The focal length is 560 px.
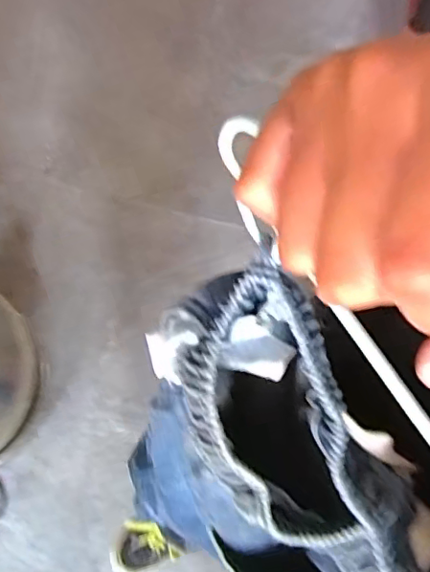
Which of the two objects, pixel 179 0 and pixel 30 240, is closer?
pixel 30 240

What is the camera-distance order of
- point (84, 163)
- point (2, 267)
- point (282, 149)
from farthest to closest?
point (84, 163) > point (2, 267) > point (282, 149)

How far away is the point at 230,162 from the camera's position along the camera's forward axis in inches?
8.69

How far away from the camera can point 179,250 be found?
55.29 inches

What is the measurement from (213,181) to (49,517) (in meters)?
0.89

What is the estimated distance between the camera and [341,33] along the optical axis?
167.3 centimetres

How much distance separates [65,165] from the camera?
148.5cm

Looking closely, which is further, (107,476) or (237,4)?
(237,4)

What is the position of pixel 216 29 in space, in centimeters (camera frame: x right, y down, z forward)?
(0.2, -71.0, 166.7)

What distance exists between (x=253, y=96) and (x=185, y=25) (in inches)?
11.34

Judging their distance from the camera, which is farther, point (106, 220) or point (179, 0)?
point (179, 0)

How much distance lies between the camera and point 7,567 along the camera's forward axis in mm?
1074

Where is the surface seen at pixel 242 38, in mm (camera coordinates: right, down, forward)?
(74, -683, 1665)

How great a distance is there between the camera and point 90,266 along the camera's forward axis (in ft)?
4.55

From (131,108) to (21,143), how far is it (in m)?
0.31

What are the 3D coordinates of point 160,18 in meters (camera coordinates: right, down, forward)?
(-0.156, -0.738, 1.658)

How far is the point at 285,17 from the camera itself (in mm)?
1690

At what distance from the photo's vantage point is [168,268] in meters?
1.39

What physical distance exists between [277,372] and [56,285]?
3.815ft

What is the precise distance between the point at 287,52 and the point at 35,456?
1.26 meters

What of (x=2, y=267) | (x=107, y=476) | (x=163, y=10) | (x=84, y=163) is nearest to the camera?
(x=107, y=476)

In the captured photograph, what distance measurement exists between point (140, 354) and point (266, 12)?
105.6 centimetres

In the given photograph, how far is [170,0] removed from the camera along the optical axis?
5.507 ft
